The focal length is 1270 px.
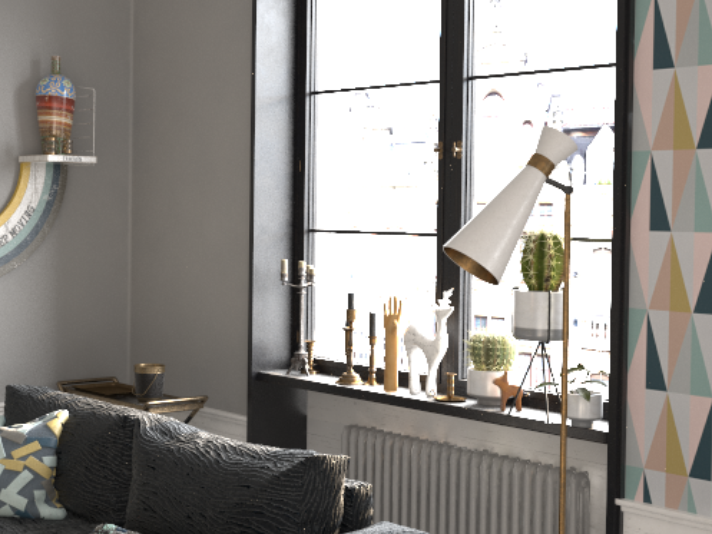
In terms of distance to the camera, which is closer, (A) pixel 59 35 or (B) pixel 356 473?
(B) pixel 356 473

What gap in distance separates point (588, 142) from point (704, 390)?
38.5m

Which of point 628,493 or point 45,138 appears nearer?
point 628,493

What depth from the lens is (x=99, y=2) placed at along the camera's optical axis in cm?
587

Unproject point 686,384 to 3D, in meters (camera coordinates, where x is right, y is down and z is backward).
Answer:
(0.98, 0.35, -3.94)

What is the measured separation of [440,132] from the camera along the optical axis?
4.87m

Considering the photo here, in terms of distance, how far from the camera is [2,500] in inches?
167

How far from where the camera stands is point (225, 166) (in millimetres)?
5508

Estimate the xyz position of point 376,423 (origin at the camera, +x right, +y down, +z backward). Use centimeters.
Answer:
(8, 64, -528)

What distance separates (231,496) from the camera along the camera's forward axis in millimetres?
3697

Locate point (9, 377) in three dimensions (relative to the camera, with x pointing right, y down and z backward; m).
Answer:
(-1.57, 0.50, -5.63)

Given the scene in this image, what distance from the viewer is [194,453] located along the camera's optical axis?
3933mm

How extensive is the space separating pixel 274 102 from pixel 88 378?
1.60 meters

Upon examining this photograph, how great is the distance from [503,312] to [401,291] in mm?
4790

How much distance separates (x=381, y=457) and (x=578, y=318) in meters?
37.5

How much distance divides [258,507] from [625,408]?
1225 mm

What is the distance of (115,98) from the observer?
596cm

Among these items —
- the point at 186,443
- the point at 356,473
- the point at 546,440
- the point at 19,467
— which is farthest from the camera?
the point at 356,473

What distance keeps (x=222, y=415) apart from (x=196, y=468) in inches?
65.3

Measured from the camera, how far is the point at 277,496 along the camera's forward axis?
363 cm

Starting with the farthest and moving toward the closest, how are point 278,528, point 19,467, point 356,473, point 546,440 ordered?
point 356,473 → point 546,440 → point 19,467 → point 278,528

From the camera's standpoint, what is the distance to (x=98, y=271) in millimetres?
5937

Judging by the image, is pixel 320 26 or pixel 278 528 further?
pixel 320 26
